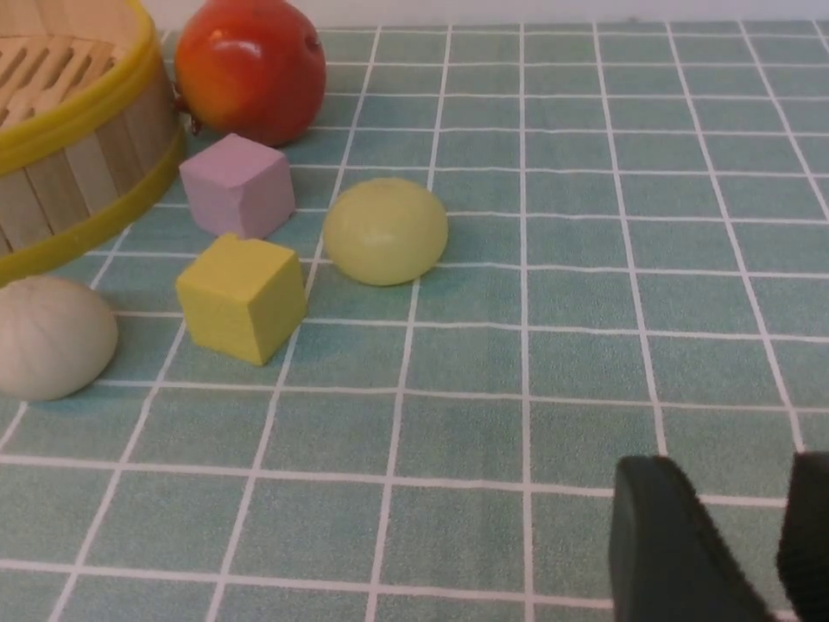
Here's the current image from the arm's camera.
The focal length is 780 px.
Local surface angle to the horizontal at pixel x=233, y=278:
1 degree
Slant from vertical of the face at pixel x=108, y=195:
3 degrees
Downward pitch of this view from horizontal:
44 degrees
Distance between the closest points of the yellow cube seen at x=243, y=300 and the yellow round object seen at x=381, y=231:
0.019 m
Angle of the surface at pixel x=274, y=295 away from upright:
3 degrees
